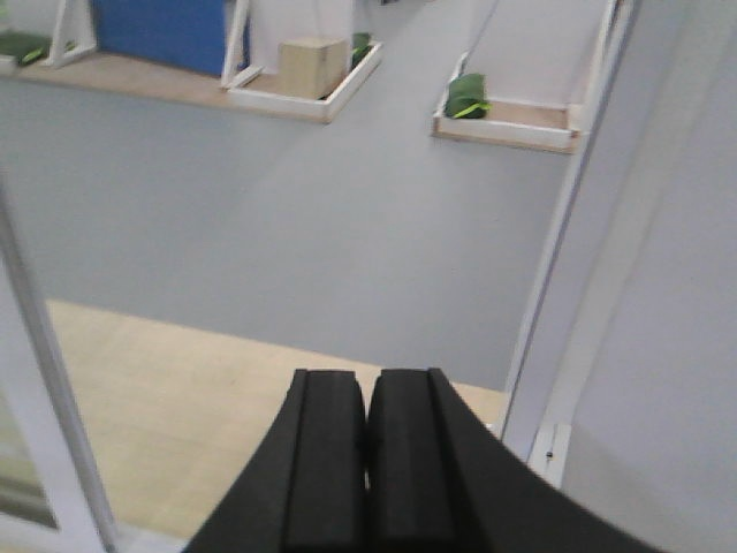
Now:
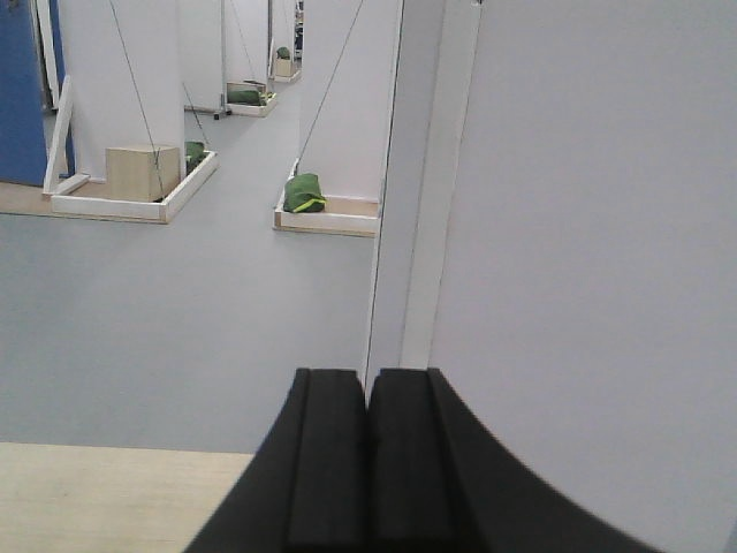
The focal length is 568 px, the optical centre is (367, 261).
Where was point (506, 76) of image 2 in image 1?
out of view
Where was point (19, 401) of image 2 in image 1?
[198, 289]
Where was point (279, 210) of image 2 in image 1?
[438, 114]
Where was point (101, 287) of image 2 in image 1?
[268, 185]
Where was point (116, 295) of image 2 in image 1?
[281, 195]
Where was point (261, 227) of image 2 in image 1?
[419, 132]
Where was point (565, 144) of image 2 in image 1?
out of view
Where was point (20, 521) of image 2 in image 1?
[196, 398]
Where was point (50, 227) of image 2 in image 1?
[226, 120]
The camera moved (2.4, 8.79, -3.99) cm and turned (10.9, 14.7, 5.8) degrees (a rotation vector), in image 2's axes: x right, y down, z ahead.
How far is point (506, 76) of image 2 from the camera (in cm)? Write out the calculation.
Same point in image 1: out of view, so can't triangulate
Depth ≈ 47.3 cm
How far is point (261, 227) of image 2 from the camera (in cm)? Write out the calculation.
Same point in image 1: (419, 132)
Lens distortion: small
Corrected for the turn = (419, 132) rotated by (-10.9, -14.7, -5.8) degrees = (265, 245)
Shift in y = 245 − 227 = 18 px
Pixels from centre = 245 − 261 = -16 px
Depth = (focal length × move down − pixels from centre × move ahead) / shift = (568 × 8.79 − (-16) × (-3.99)) / 18 = (4992.72 − 63.84) / 18 = 4928.88 / 18 = 273.8 cm
